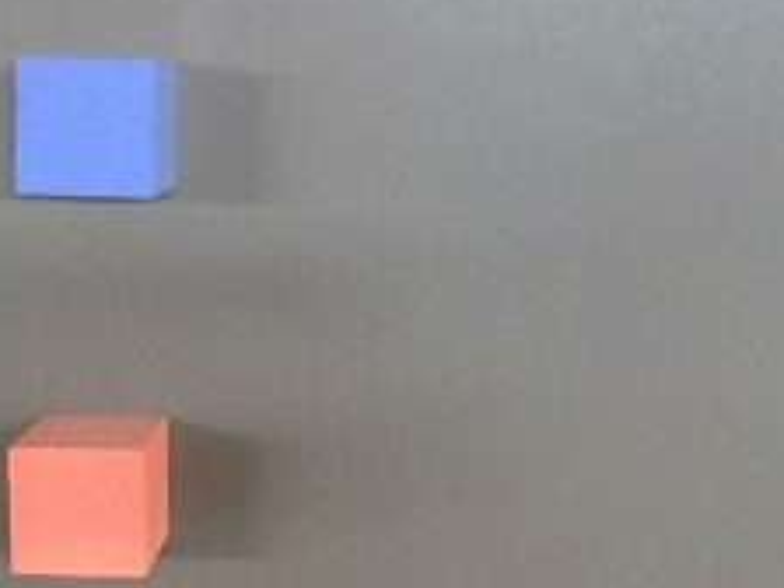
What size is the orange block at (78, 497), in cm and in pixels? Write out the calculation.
Real size ~ 7.0 cm
Opposite edges: (8, 497), (166, 497)
Size in pixels = 166 - 8 = 158 px
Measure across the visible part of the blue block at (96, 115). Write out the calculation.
Real size ~ 5.9 cm
Opposite edges: (96, 61), (96, 197)
Size in pixels = 197 - 61 = 136 px
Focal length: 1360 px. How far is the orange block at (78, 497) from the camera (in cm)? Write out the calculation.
Depth = focal length * real size / size in pixels = 1360 * 7.0 / 158 = 60.3 cm
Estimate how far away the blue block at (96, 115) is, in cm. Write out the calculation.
Depth = focal length * real size / size in pixels = 1360 * 5.9 / 136 = 59.0 cm
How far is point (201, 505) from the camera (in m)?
0.68
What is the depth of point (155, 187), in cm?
59.4
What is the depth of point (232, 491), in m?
0.67
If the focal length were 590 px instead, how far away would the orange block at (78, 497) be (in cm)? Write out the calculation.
Depth = focal length * real size / size in pixels = 590 * 7.0 / 158 = 26.1 cm
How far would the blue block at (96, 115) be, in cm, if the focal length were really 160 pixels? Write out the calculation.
Depth = focal length * real size / size in pixels = 160 * 5.9 / 136 = 6.9 cm
